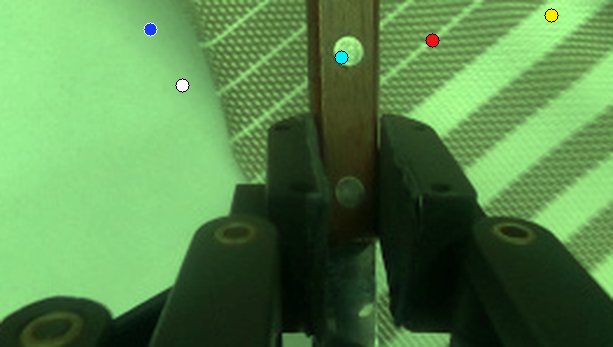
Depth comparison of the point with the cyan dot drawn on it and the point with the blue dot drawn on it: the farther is the point with the blue dot drawn on it.
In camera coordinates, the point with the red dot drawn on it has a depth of 144 mm.
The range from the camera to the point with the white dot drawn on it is 142 mm.
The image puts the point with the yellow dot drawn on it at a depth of 145 mm.
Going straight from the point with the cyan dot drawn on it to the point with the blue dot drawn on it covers 70 mm.
